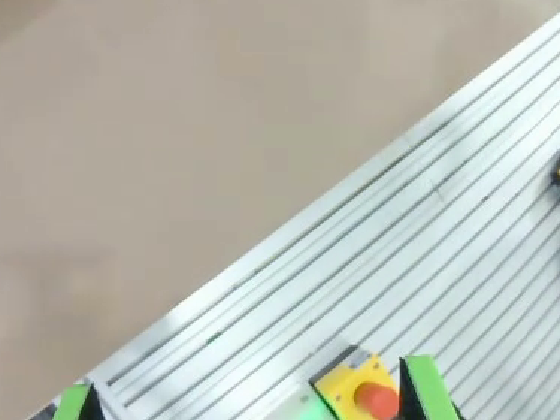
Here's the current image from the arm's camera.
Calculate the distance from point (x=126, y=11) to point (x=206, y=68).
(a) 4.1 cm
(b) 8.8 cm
(b)
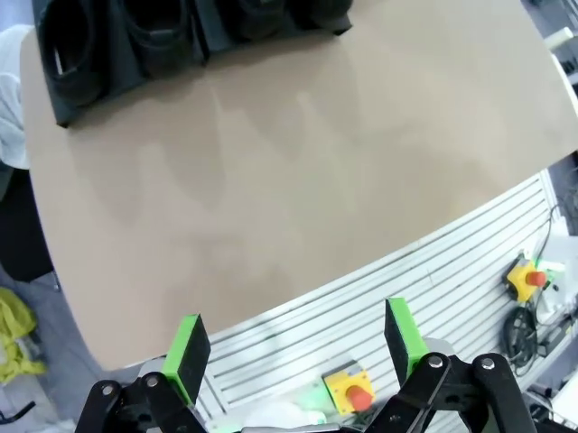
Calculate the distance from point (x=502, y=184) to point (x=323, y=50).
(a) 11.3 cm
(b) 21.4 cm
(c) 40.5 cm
(c)
